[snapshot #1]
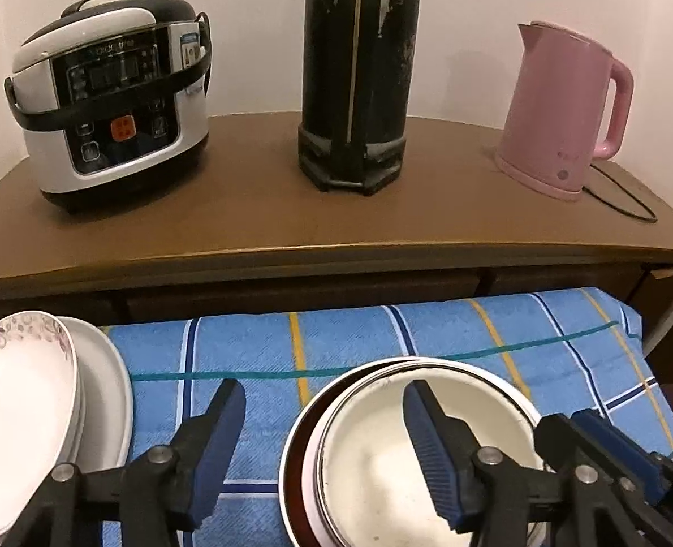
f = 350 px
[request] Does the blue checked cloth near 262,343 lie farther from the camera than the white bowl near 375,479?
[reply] Yes.
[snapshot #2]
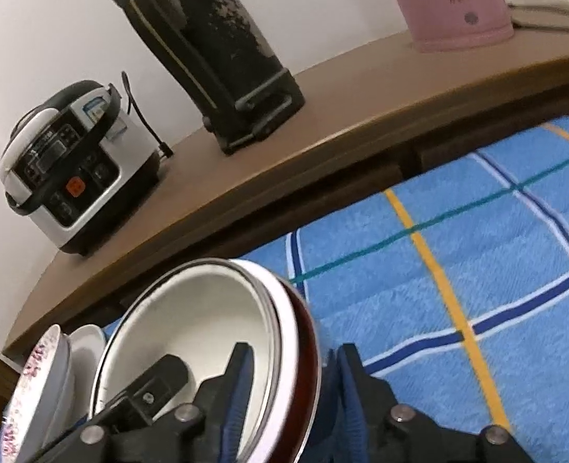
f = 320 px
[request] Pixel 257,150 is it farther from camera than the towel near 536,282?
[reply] Yes.
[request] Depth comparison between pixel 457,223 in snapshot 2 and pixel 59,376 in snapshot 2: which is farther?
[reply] Pixel 59,376 in snapshot 2.
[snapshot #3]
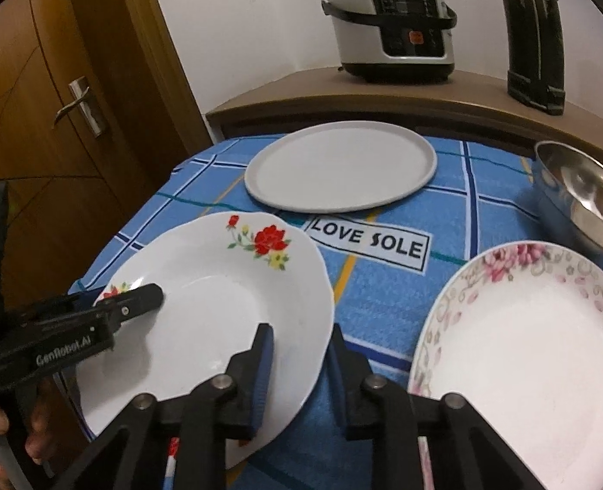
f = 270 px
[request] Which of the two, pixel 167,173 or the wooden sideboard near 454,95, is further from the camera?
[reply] Pixel 167,173.
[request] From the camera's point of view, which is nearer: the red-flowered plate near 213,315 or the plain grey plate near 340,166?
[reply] The red-flowered plate.
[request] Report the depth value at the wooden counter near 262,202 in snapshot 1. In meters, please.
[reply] 0.307 meters.
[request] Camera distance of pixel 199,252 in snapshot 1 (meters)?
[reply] 0.248 meters.
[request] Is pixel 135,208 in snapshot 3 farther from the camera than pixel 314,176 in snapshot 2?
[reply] Yes.
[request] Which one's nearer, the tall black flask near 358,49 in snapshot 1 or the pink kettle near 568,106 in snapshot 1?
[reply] The tall black flask.
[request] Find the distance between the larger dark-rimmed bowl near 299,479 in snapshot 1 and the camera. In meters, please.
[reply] 0.121 meters.
